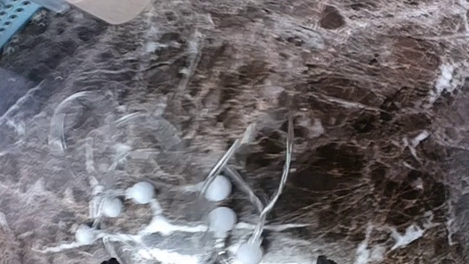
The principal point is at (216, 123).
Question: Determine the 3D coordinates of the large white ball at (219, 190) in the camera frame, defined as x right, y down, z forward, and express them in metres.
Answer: (0.002, 0.042, 0.189)

